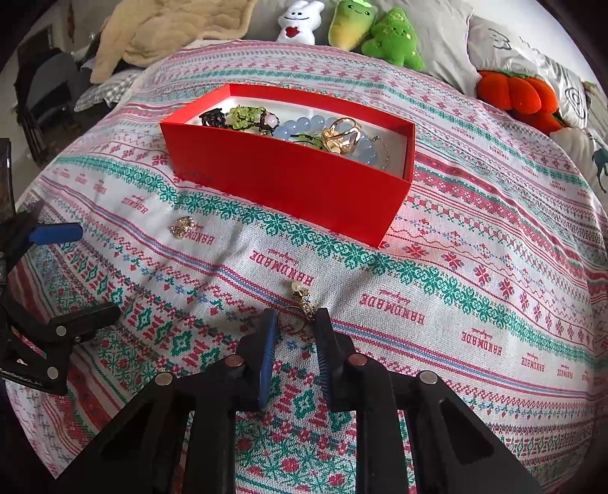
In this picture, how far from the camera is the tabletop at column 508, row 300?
I can't spot any tabletop.
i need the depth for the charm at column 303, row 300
129 mm
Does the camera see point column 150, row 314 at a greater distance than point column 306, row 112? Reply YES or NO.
NO
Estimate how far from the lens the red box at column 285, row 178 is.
137 mm
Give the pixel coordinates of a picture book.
I don't see any picture book in this image.
